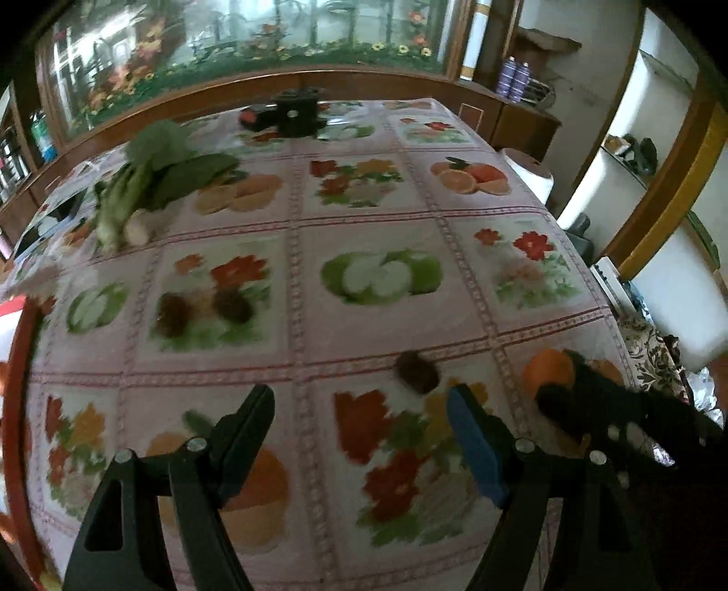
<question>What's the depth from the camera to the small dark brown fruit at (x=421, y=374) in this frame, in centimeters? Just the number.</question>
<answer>15.4</answer>
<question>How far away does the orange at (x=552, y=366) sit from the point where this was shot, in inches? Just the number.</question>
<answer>4.7</answer>
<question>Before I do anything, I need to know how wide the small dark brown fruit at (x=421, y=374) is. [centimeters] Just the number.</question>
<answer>1.8</answer>
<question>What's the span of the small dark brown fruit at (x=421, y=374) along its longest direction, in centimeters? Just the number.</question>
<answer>2.8</answer>
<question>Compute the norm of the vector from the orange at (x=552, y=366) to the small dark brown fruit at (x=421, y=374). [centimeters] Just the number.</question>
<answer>7.5</answer>
